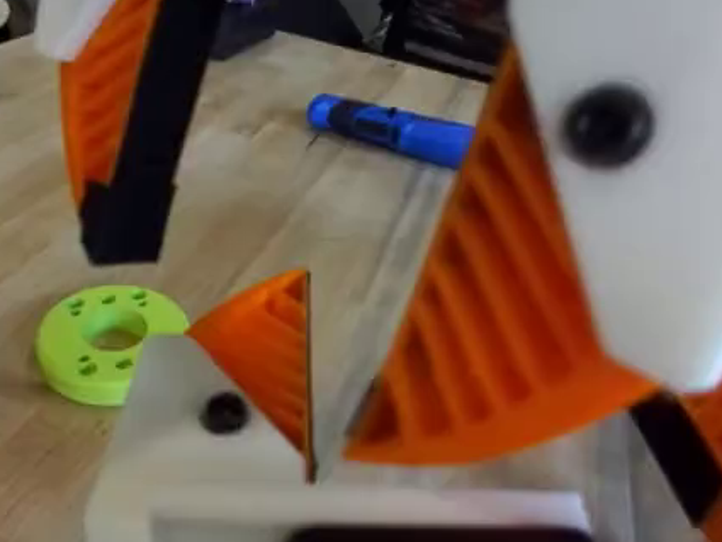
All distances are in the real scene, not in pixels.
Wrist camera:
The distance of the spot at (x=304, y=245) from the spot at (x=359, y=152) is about 20.4 cm.
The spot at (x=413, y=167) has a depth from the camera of 68.8 cm.
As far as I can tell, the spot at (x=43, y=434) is 32.6 cm from the camera.
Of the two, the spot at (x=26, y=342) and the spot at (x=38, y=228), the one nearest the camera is the spot at (x=26, y=342).
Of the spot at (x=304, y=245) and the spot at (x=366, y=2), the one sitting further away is the spot at (x=366, y=2).
